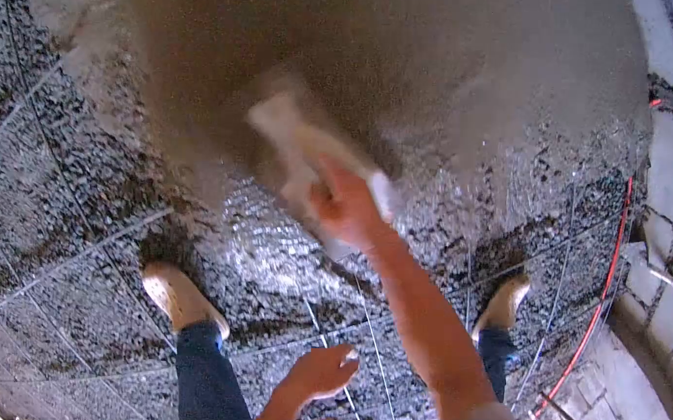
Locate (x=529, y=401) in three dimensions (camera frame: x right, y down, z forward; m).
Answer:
(1.265, 1.093, 1.295)

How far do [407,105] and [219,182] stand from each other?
0.324m

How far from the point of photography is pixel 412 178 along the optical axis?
1.661 ft

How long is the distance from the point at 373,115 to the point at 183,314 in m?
0.562

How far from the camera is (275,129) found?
0.389 meters

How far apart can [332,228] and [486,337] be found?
691 mm

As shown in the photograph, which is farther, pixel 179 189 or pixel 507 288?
pixel 507 288

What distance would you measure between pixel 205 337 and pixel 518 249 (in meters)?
0.849

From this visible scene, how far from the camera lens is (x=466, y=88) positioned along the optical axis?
46.2 cm

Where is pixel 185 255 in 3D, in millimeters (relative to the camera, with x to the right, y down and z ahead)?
(-330, 95, 597)

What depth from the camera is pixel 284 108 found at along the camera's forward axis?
1.258 ft

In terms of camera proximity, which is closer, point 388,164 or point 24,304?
point 388,164

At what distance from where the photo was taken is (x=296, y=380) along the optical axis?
1.203ft

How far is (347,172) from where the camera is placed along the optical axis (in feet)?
1.294

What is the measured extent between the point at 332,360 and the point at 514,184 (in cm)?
53.2

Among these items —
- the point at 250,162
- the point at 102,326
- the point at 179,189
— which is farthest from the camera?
the point at 102,326

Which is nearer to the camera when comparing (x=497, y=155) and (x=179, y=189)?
(x=179, y=189)

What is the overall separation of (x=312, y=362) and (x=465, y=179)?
419mm

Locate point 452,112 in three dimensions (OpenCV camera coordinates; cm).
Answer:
(20.2, -16.9, 47.3)

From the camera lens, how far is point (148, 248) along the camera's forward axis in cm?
57.2

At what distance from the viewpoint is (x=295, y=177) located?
41.0 cm

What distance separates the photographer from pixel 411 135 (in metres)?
0.474

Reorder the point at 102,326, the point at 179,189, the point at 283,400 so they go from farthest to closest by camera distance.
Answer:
the point at 102,326 → the point at 179,189 → the point at 283,400
